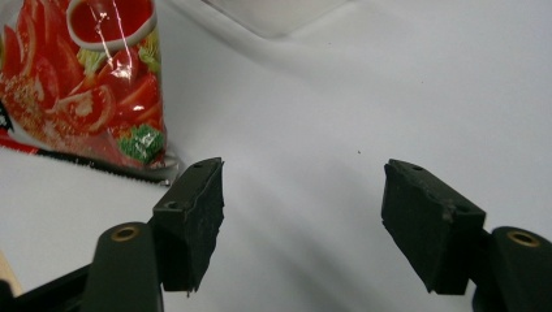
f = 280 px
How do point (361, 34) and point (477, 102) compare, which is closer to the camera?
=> point (477, 102)
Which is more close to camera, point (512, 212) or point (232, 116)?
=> point (512, 212)
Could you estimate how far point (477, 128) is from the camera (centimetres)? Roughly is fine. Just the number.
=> 18
